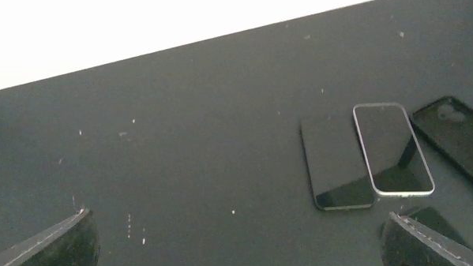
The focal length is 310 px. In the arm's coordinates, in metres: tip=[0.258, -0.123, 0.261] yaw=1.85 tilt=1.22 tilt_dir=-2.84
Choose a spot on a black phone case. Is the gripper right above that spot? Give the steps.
Black phone case: pixel (472, 177)
Spot straight below the gripper: below the image
Offset right in the image ~ 0.266 m
Offset up in the image ~ 0.173 m
Image right, in the arm's axes = (cos(yaw), sin(yaw)) = (cos(1.85), sin(1.85)) = (-0.276, 0.961)
Image up, in the arm's axes = (-sin(yaw), cos(yaw)) = (-0.961, -0.276)
Move = offset right * image right + offset up * image up = 0.266 * (-0.276, 0.961) + 0.173 * (-0.961, -0.276) = (-0.240, 0.208) m
Goal = tip + move = (0.258, -0.123) + (-0.240, 0.208) = (0.018, 0.085) m
Length of the move = sqrt((-0.240)**2 + 0.208**2) = 0.318 m
Lined up (within 0.02 m)? 0.318 >= 0.02, so no
